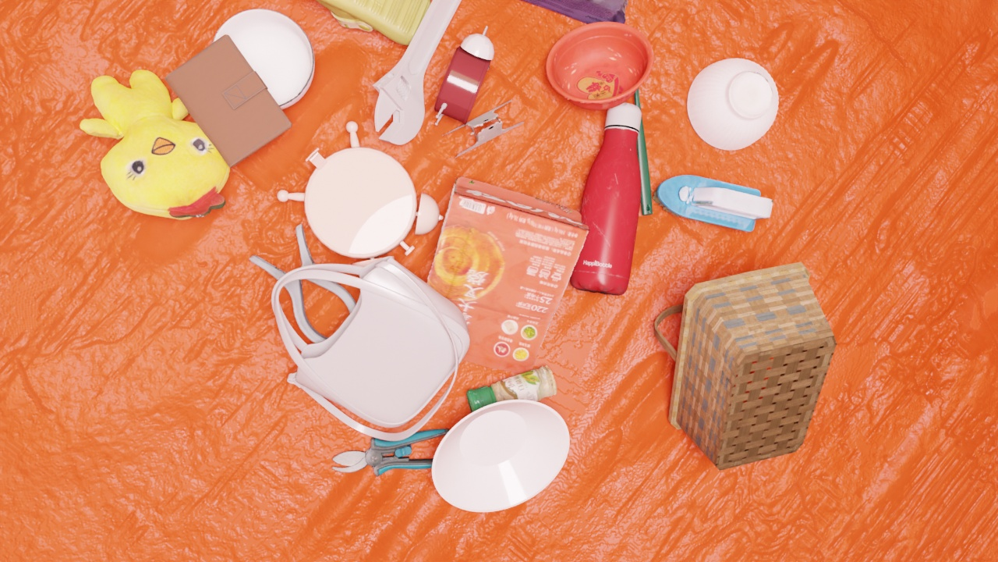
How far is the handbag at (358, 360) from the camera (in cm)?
82.1
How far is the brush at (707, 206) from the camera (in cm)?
90.9
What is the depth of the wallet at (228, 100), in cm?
79.7
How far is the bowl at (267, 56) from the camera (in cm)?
83.7
